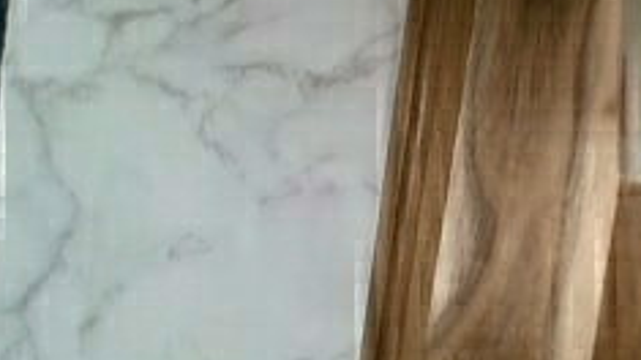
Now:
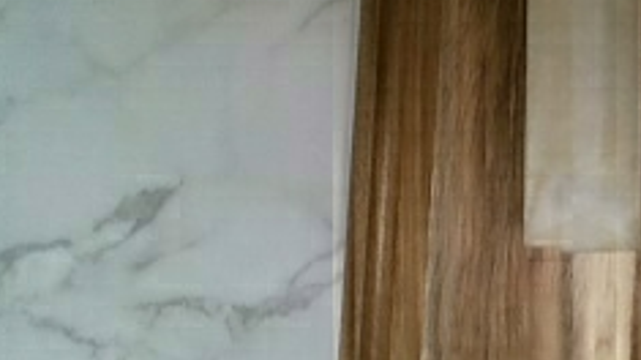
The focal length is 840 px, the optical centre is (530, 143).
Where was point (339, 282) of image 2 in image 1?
[396, 59]
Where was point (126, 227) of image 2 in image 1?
[220, 0]
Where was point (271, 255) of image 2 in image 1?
[340, 30]
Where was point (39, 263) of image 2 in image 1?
[144, 26]
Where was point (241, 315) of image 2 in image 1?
[312, 80]
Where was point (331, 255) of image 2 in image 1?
[390, 35]
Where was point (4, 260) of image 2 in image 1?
[113, 22]
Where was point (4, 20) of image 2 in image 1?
out of view
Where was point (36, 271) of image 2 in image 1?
[141, 33]
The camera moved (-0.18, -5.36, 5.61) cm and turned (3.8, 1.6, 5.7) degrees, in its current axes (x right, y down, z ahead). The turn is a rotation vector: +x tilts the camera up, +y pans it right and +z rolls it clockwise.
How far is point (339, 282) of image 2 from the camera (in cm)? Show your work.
Match in image 1: (396, 59)
Lens distortion: small
With the camera's turn undone = (396, 59) rotated by (-3.8, -1.6, -5.7) degrees = (367, 129)
Disparity in y = 129 − 282 = -153 px
Pixels from centre = 129 − 143 = -14 px
Depth = (focal length × move down − pixels from centre × move ahead) ÷ disparity = (840 × (-5.36) − (-14) × 5.61) ÷ (-153) = (-4502.4 − (-78.54)) ÷ (-153) = -4423.86 ÷ (-153) = 28.9 cm
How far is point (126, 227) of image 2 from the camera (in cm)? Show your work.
Match in image 1: (220, 0)
Lens distortion: small
With the camera's turn undone = (220, 0) rotated by (-3.8, -1.6, -5.7) degrees = (186, 88)
Disparity in y = 88 − 227 = -139 px
Pixels from centre = 88 − 143 = -55 px
Depth = (focal length × move down − pixels from centre × move ahead) ÷ disparity = (840 × (-5.36) − (-55) × 5.61) ÷ (-139) = (-4502.4 − (-308.55)) ÷ (-139) = -4193.85 ÷ (-139) = 30.2 cm
